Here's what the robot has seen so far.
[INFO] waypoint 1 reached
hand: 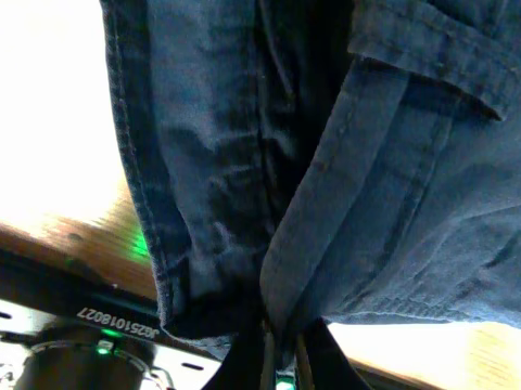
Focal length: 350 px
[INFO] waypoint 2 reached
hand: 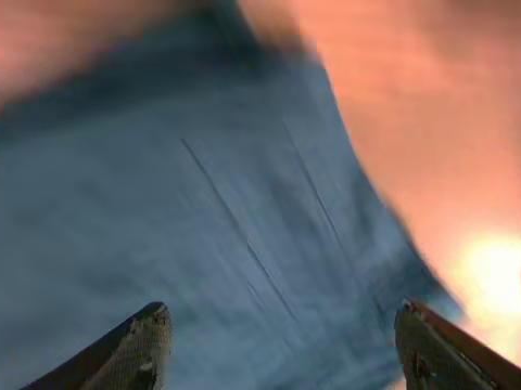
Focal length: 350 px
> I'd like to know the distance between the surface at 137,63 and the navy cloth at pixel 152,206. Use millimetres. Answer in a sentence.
My estimate is 85 mm.
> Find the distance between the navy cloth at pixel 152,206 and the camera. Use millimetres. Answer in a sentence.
Its depth is about 226 mm.
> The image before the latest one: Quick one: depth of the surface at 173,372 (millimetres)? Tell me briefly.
224 mm from the camera.
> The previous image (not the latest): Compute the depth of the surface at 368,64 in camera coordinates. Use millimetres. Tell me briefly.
Roughly 110 mm from the viewpoint.
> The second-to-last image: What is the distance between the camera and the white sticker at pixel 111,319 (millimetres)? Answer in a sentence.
That's 201 mm.
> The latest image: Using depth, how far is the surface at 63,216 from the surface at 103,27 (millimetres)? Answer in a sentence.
They're about 110 mm apart.
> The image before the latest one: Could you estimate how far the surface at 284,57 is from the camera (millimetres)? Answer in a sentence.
The depth is 124 mm.
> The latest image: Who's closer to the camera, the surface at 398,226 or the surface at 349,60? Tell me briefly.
The surface at 349,60, by the look of it.
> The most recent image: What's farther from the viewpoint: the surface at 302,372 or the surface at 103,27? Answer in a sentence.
The surface at 302,372 is the farther one.
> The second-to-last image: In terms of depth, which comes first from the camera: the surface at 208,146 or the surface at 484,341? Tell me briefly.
Closer: the surface at 208,146
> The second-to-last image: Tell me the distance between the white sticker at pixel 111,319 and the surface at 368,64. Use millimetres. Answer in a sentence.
The distance is about 185 mm.
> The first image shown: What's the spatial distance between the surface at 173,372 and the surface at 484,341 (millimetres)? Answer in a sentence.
I get 231 mm.
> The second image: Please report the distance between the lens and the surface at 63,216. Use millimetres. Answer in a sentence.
The camera is 212 mm from the surface at 63,216.
